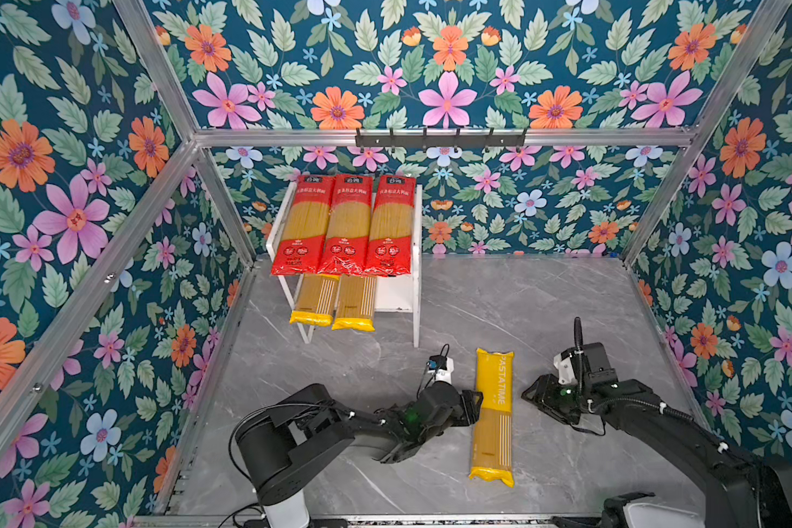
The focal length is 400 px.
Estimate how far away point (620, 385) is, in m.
0.655
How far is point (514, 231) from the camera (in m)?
1.207
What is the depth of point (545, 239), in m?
1.230
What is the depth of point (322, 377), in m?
0.982
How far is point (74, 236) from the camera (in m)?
0.654
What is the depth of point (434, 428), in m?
0.743
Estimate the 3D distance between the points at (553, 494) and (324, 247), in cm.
67.9
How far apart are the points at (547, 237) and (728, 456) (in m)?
0.841
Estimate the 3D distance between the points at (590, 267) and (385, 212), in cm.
71.6
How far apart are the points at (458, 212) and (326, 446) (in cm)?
82.2
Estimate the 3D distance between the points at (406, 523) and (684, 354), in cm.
81.0
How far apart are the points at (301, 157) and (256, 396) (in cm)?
60.3
